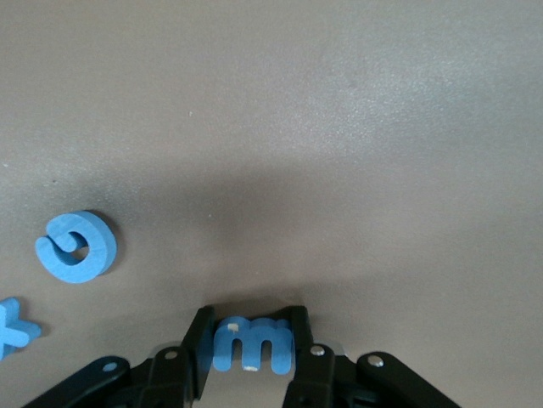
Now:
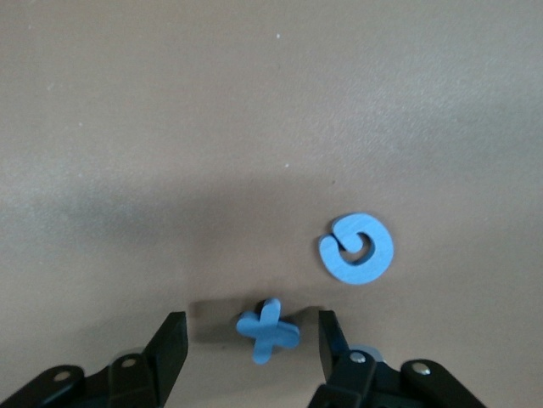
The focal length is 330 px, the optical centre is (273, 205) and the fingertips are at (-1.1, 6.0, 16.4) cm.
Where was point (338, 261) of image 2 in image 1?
[55, 260]
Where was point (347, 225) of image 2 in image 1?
[58, 225]
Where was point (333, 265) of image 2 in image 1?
[50, 265]
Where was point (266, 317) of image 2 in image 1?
out of view
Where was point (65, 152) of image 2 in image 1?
out of view
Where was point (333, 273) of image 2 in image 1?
[51, 273]
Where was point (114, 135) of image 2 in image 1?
out of view
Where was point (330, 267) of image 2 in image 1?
[48, 267]
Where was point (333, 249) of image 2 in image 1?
[48, 249]
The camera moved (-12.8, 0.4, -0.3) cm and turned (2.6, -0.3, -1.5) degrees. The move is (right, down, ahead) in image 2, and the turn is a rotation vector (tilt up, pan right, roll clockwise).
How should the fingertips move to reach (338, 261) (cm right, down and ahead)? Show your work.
Same point in image 1: (55, 260)
Lens distortion: small
Without the rotation = (55, 260) rotated by (-2.6, 0.3, 1.5) degrees = (54, 270)
Parallax in x = 54 − 338 = -284 px
Pixels from centre = 54 − 273 = -219 px
Depth = (focal length × move right − pixels from centre × move ahead) / parallax = (330 × (-12.8) − (-219) × (-0.3)) / (-284) = (-4224 − 65.7) / (-284) = -4289.7 / (-284) = 15.1 cm
Right of the camera = (x − centre x) × depth / focal length = (338 − 273) × 15.1 / 330 = 3.0 cm
Down from the camera = (y − centre y) × depth / focal length = (261 − 205) × 15.1 / 330 = 2.6 cm
From the fingertips = (right, down, depth) − fingertips = (3.0, 2.6, 15.1) − (-1.1, 6.0, 16.4) = (4.1, -3.4, -1.3) cm
Would closing now pinch that exact spot? no
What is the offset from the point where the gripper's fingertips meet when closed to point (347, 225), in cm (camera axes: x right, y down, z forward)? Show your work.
Same point in image 1: (58, 225)
Lens distortion: small
Without the rotation = (58, 225) rotated by (-2.6, 0.3, 1.5) degrees = (59, 234)
Parallax in x = 59 − 347 = -288 px
Pixels from centre = 59 − 273 = -214 px
Depth = (focal length × move right − pixels from centre × move ahead) / parallax = (330 × (-12.8) − (-214) × (-0.3)) / (-288) = (-4224 − 64.2) / (-288) = -4288.2 / (-288) = 14.9 cm
Right of the camera = (x − centre x) × depth / focal length = (347 − 273) × 14.9 / 330 = 3.3 cm
Down from the camera = (y − centre y) × depth / focal length = (225 − 205) × 14.9 / 330 = 0.9 cm
From the fingertips = (right, down, depth) − fingertips = (3.3, 0.9, 14.9) − (-1.1, 6.0, 16.4) = (4.4, -5.1, -1.5) cm
Would closing now pinch that exact spot? no
